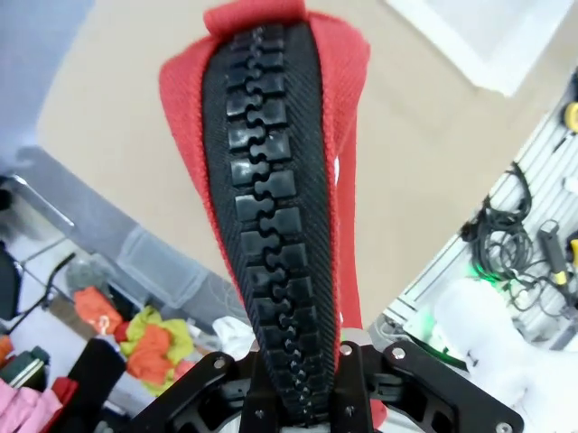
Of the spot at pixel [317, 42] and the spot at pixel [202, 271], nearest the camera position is the spot at pixel [317, 42].
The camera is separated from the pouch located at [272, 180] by 66 mm.
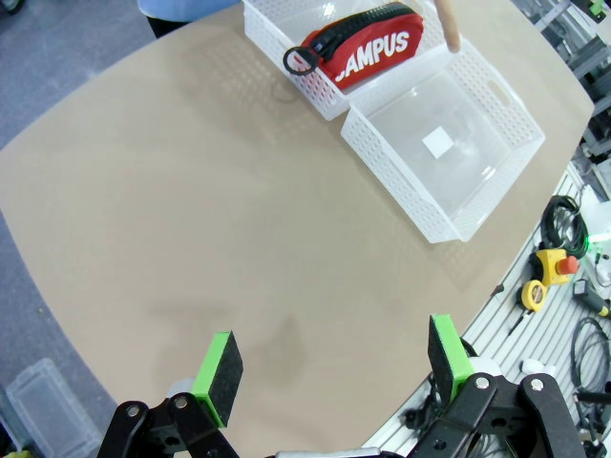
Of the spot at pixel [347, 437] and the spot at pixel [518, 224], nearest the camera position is the spot at pixel [347, 437].
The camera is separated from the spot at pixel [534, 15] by 1878 mm.
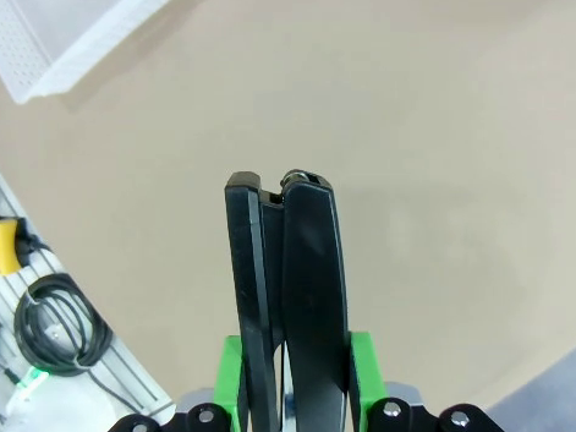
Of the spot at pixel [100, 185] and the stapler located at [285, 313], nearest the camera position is the stapler located at [285, 313].
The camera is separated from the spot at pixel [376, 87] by 363 mm.
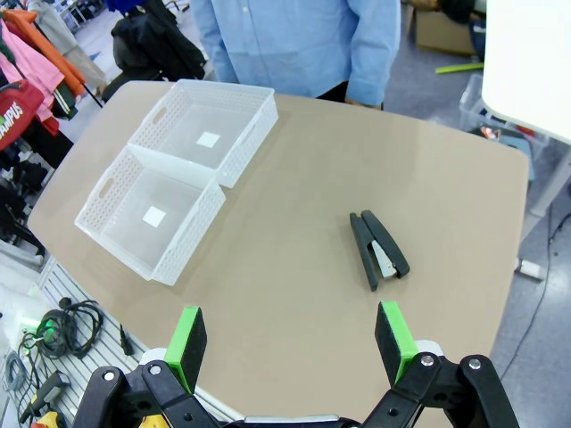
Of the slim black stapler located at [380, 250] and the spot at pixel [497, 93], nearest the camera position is the slim black stapler located at [380, 250].
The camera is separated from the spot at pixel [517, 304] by 1127 mm.
